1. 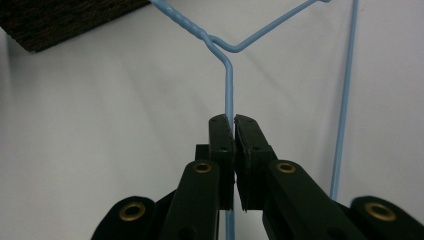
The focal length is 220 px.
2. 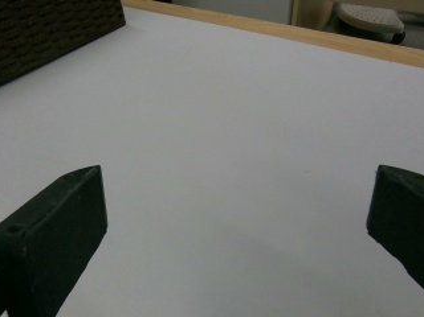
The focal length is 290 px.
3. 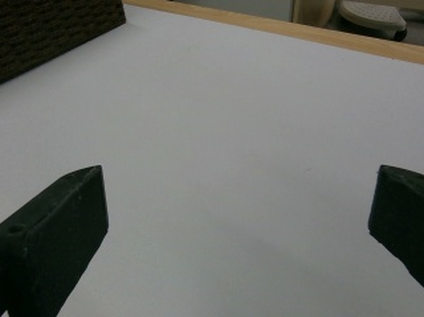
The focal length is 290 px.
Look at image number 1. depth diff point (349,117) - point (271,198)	100 mm.
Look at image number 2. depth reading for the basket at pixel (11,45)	376 mm.
